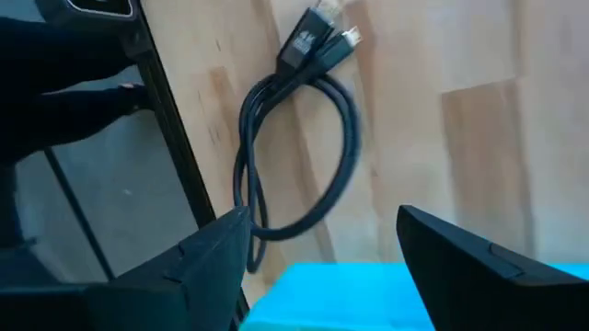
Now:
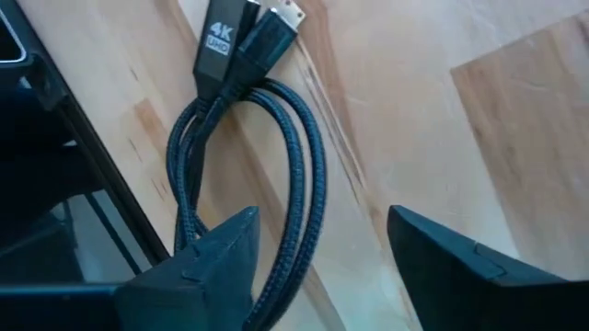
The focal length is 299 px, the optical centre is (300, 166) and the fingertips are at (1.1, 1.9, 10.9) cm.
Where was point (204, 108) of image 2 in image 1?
[278, 84]
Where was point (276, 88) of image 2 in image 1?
[334, 83]
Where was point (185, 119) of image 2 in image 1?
[259, 87]
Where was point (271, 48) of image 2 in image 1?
[336, 56]
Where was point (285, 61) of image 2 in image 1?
[341, 65]
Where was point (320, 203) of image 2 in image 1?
[349, 175]
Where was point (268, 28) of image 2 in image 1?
[338, 44]
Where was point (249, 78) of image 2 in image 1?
[317, 72]
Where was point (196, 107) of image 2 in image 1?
[270, 81]
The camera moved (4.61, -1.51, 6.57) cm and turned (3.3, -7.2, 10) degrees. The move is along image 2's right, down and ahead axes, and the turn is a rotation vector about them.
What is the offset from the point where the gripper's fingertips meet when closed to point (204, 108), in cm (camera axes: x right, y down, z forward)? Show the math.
In image 1: (278, 84)
Lens distortion: small
With the camera's turn undone = (278, 84) rotated by (-3.3, 7.2, -10) degrees = (303, 104)
Disparity in x = 303 - 204 = 99 px
Pixels from centre = 303 - 300 = 3 px
Depth = (focal length * move right - pixels from centre * move ahead) / disparity = (299 * 4.61 - 3 * 6.57) / 99 = (1378.39 - 19.71) / 99 = 1358.68 / 99 = 13.7 cm
Right of the camera = (x - centre x) * depth / focal length = (204 - 300) * 13.7 / 299 = -4.4 cm
Down from the camera = (y - centre y) * depth / focal length = (108 - 166) * 13.7 / 299 = -2.7 cm
From the fingertips = (right, down, depth) - fingertips = (-4.4, -2.7, 13.7) - (1.1, 1.9, 10.9) = (-5.5, -4.6, 2.8) cm
Would the fingertips close on that exact spot? no
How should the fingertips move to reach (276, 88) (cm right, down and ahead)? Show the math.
In image 1: (334, 83)
Lens distortion: small
With the camera's turn undone = (334, 83) rotated by (-3.3, 7.2, -10) degrees = (358, 92)
Disparity in x = 358 - 276 = 82 px
Pixels from centre = 358 - 300 = 58 px
Depth = (focal length * move right - pixels from centre * move ahead) / disparity = (299 * 4.61 - 58 * 6.57) / 82 = (1378.39 - 381.06) / 82 = 997.33 / 82 = 12.2 cm
Right of the camera = (x - centre x) * depth / focal length = (276 - 300) * 12.2 / 299 = -1.0 cm
Down from the camera = (y - centre y) * depth / focal length = (88 - 166) * 12.2 / 299 = -3.2 cm
From the fingertips = (right, down, depth) - fingertips = (-1.0, -3.2, 12.2) - (1.1, 1.9, 10.9) = (-2.1, -5.1, 1.3) cm
Would the fingertips close on that exact spot? no
